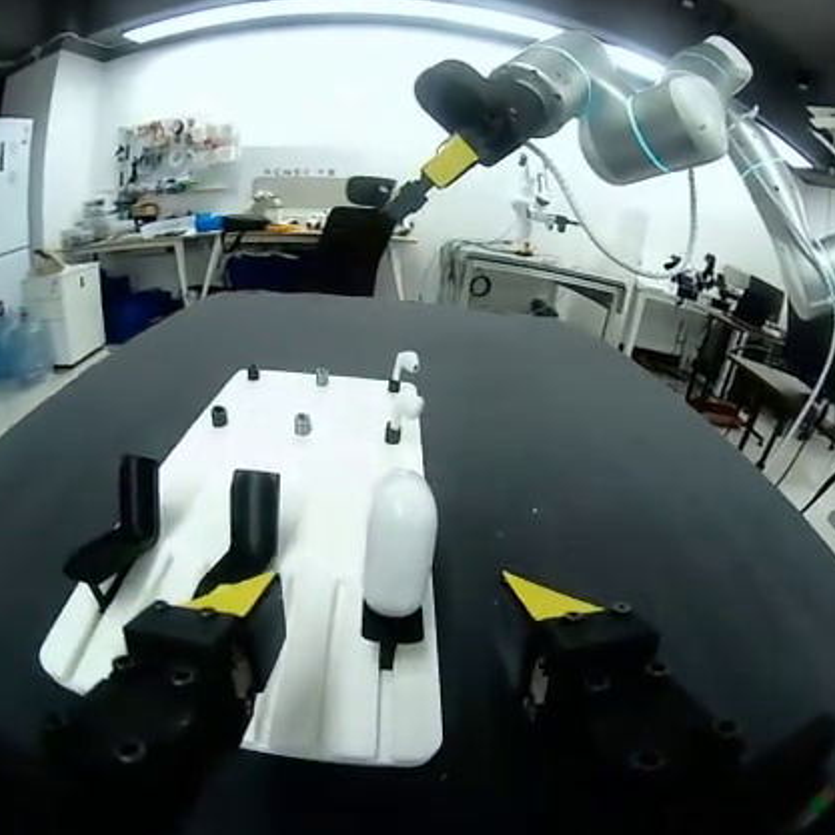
The white case at 397,533 measures 23 mm across.
The distance between the lens and the white case at 397,533 is 129 mm.
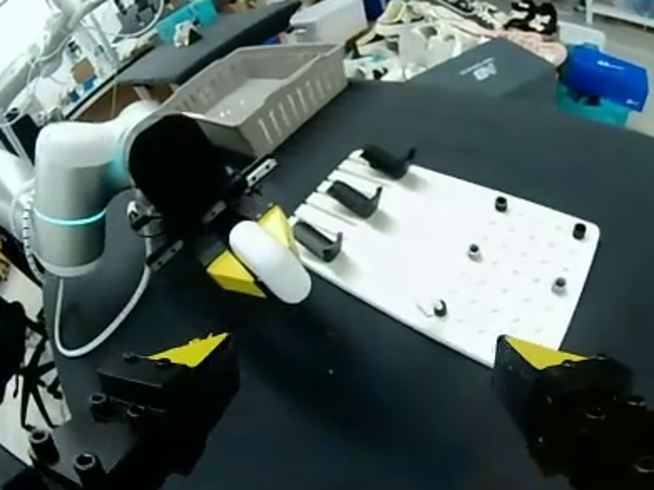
The distance between the lens and the basket at 311,86 is 528 mm.
